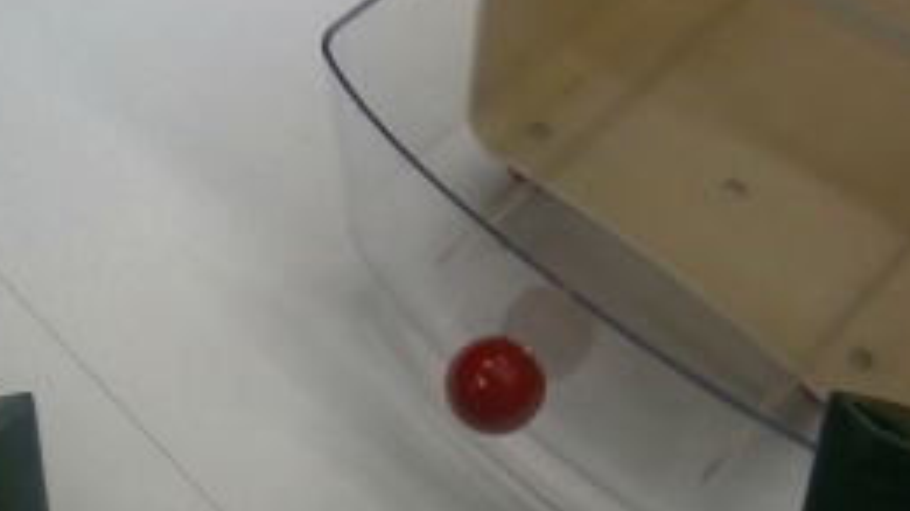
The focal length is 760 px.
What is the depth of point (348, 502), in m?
0.183
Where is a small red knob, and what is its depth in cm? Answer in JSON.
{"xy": [495, 383], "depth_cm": 13.1}
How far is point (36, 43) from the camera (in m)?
0.255
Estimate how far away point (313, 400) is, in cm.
19.4
